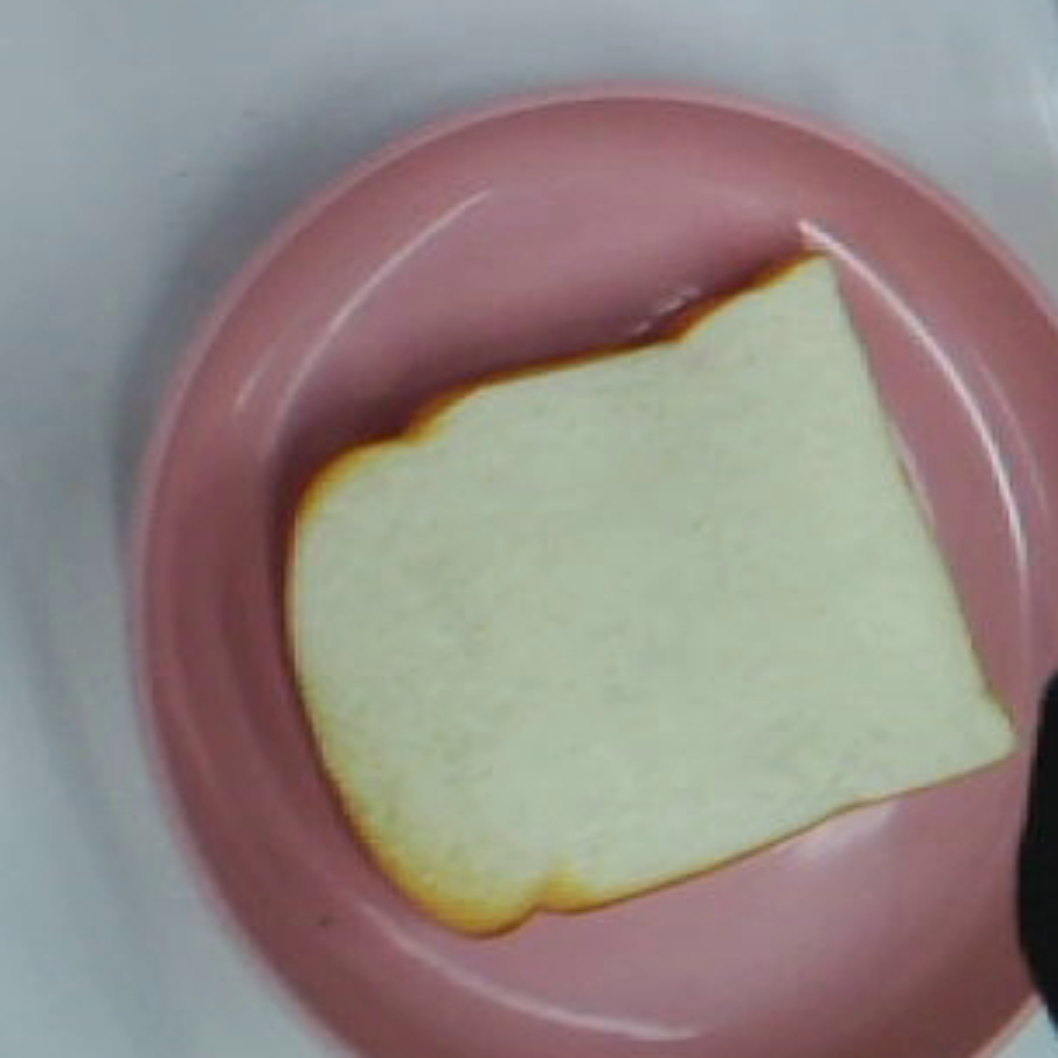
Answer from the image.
Query: Determine the physical width of the bread located at (629, 601). I need it in cm. Round it.
Result: 13
Query: The bread located at (629, 601) and the plate located at (372, 258): distance, in cm? Round it.
Result: 8
Query: what depth is the bread located at (629, 601) at
I need it in cm. Round it.
Result: 33
